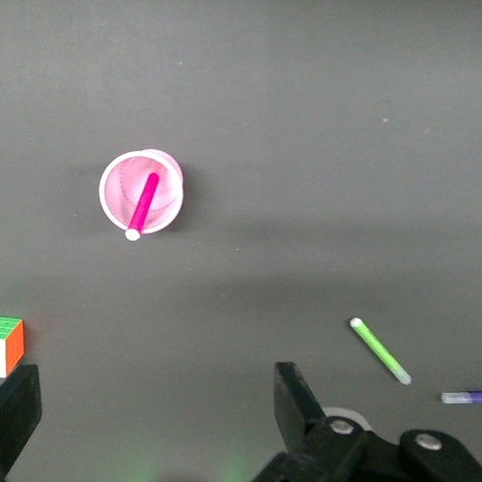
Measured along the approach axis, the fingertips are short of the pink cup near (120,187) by 0.354 m.
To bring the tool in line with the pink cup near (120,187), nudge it left.
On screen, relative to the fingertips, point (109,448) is lower.
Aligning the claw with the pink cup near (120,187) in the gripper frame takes 0.071 m to the left and 0.096 m up.
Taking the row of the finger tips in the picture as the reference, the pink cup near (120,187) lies above it.
